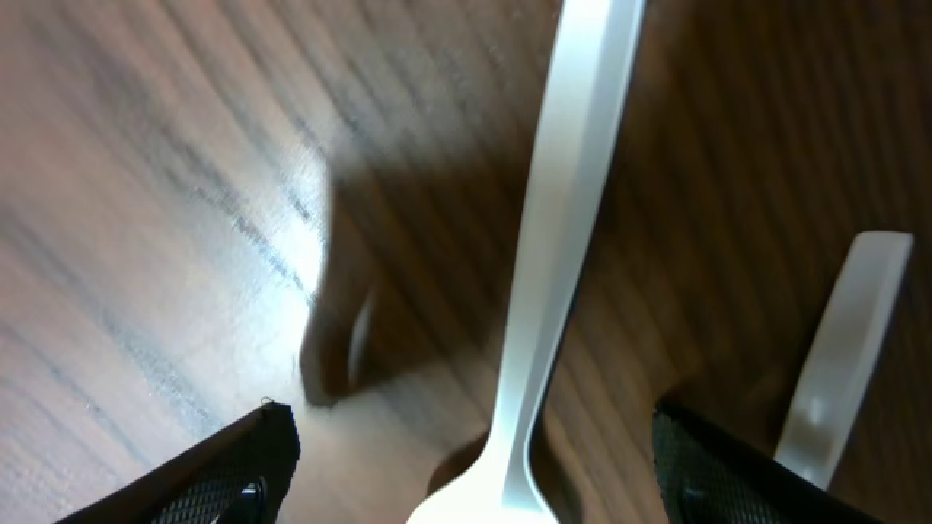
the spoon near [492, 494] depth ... 97 millimetres
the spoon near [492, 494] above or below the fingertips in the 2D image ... below
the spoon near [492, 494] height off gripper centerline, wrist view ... down: 13 millimetres
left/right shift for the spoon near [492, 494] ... right: 6 millimetres
